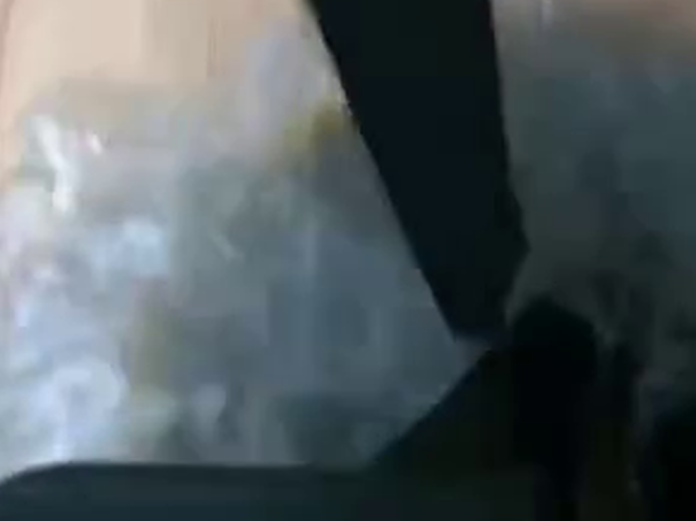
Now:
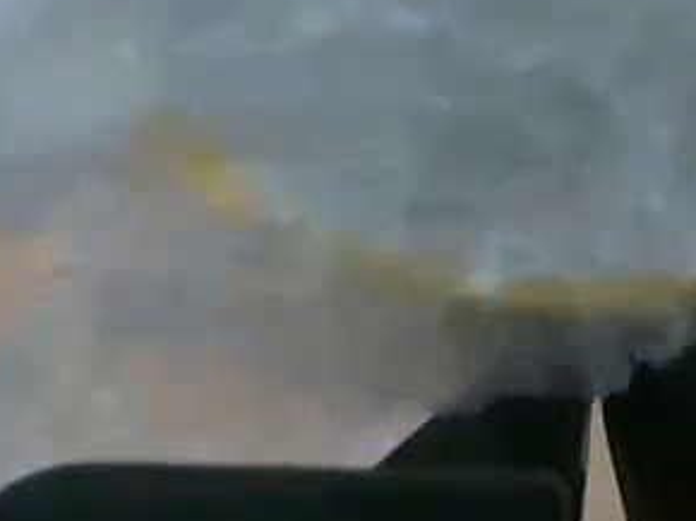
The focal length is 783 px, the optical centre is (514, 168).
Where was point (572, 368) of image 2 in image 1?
on the gripper
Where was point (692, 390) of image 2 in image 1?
on the gripper
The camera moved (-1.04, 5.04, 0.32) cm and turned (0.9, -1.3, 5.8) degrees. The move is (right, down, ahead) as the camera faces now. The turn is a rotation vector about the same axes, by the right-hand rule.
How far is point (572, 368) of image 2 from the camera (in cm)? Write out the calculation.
Same point in image 1: it moves with the camera, so can't triangulate
Depth by eye ~ 7.7 cm
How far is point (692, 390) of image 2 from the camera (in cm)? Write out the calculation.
Same point in image 1: it moves with the camera, so can't triangulate
Depth by eye ~ 7.0 cm
